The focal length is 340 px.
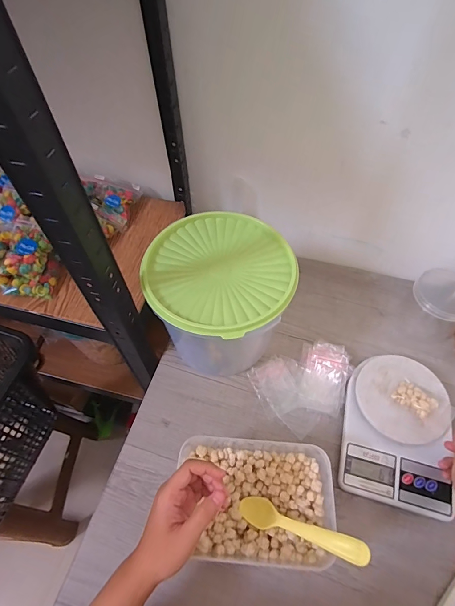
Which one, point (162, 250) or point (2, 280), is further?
point (2, 280)

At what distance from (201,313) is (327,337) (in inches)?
11.45

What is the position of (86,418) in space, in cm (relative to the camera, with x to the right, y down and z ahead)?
(-53.6, 43.7, 127.3)

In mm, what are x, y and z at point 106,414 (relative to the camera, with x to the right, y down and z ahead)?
(-416, 385, 1156)

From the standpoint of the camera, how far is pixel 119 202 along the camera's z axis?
0.636 metres

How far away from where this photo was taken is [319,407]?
53.0 centimetres

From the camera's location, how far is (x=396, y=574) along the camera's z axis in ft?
1.366

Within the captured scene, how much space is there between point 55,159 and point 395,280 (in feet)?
2.052

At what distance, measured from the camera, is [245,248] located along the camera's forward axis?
48.6cm

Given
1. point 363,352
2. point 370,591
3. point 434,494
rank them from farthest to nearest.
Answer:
point 363,352, point 434,494, point 370,591

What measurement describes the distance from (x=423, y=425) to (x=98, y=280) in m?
0.490

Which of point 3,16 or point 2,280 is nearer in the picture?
point 3,16

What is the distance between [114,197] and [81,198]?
13.28 inches

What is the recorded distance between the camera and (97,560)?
42.8 cm

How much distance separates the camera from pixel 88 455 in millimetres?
1126

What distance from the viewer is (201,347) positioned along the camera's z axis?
1.885 feet

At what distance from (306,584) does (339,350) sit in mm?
315

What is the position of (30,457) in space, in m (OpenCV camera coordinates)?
(-0.436, 0.342, 0.743)

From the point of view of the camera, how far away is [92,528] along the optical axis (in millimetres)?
446

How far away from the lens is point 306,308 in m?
0.642

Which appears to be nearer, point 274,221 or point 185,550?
point 185,550

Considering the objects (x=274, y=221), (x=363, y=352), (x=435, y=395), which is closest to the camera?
(x=435, y=395)

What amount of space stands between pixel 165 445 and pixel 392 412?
341 millimetres
